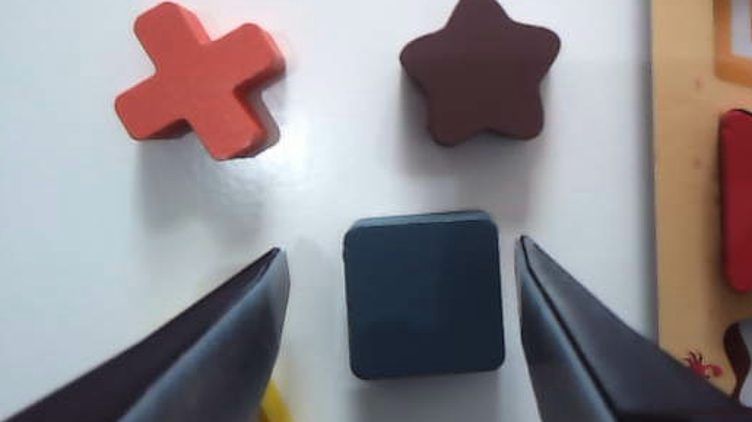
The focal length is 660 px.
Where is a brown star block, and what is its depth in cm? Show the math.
Position in the image: (478, 69)
Edge pixels: (407, 72), (554, 59)
Size in the image = √((554 − 407)² + (72 − 59)²) = 148 px
Actual size ≈ 3.2 cm
Distance from the camera = focal length × actual size / size in the image = 660 × 3.2 / 148 = 14.3 cm
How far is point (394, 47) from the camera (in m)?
0.156
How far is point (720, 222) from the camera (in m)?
0.145
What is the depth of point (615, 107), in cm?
15.2
